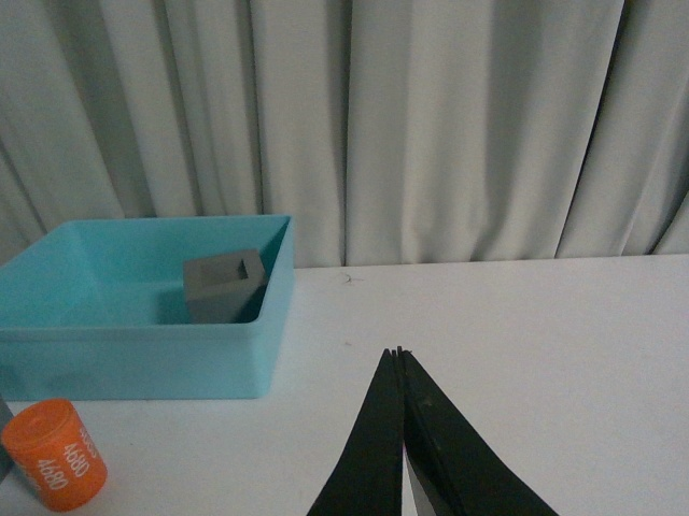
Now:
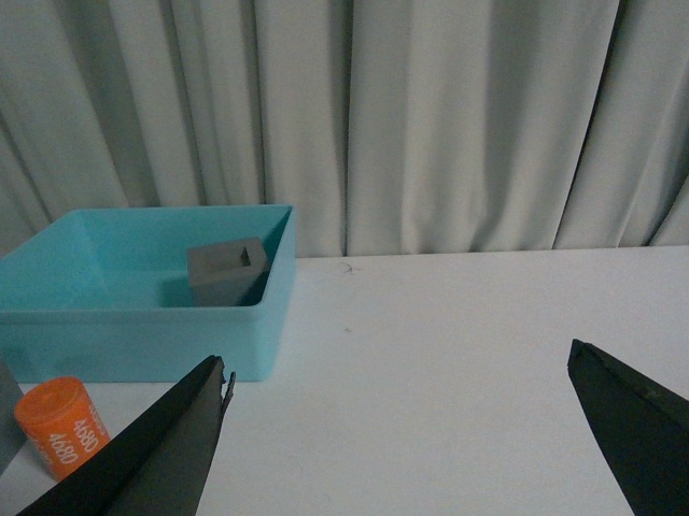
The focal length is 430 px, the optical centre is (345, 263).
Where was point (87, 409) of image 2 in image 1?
[78, 432]
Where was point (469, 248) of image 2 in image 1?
[471, 258]
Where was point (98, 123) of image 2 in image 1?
[92, 132]
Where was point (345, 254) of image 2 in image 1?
[344, 264]
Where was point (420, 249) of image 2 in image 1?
[421, 259]
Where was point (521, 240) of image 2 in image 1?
[523, 249]
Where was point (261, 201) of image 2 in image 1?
[258, 211]
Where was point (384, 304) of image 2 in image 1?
[385, 316]
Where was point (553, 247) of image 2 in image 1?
[556, 256]
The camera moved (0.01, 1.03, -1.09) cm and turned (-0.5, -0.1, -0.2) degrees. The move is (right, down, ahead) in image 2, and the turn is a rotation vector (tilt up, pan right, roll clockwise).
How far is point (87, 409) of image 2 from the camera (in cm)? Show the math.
Same point in image 1: (78, 432)
Lens distortion: small
Corrected for the turn = (78, 432) rotated by (0.5, 0.1, 0.2) degrees = (79, 427)
Shift in y = 427 − 409 = 18 px
Pixels from centre = 427 − 263 = 164 px
Depth = (focal length × move down − pixels from centre × move ahead) ÷ shift = (430 × 1.03 − 164 × (-1.09)) ÷ 18 = (442.9 − (-178.76)) ÷ 18 = 621.66 ÷ 18 = 34.5 cm
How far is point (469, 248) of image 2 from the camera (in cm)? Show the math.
Same point in image 1: (471, 258)
Lens distortion: small
Corrected for the turn = (471, 258) rotated by (0.5, 0.1, 0.2) degrees = (472, 255)
Shift in y = 255 − 248 = 7 px, too small to triangulate
Estimated depth ≈ 67.4 cm
